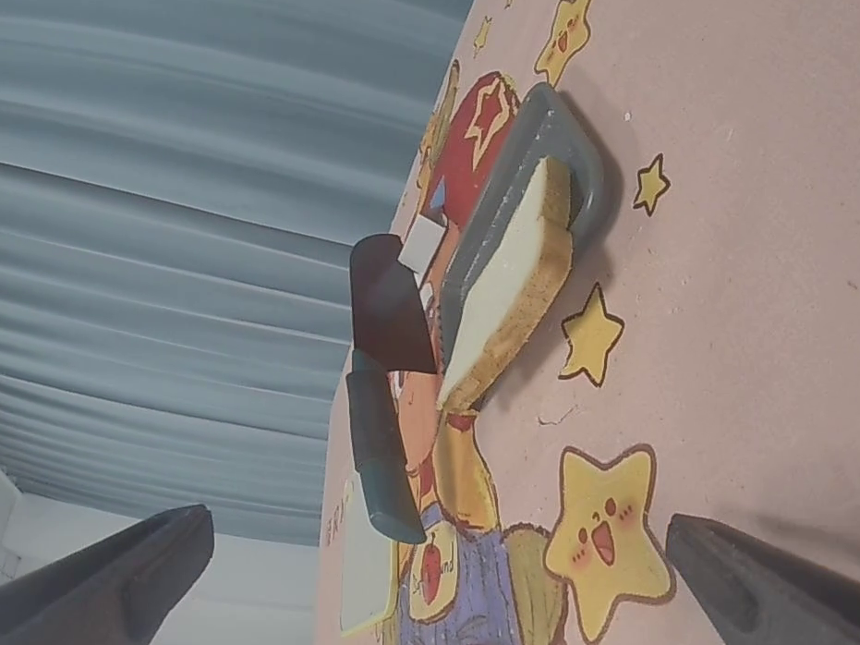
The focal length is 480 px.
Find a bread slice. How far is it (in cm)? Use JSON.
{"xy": [526, 272], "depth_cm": 16.4}
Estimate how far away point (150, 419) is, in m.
1.955
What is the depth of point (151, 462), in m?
2.279
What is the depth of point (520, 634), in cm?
16.2
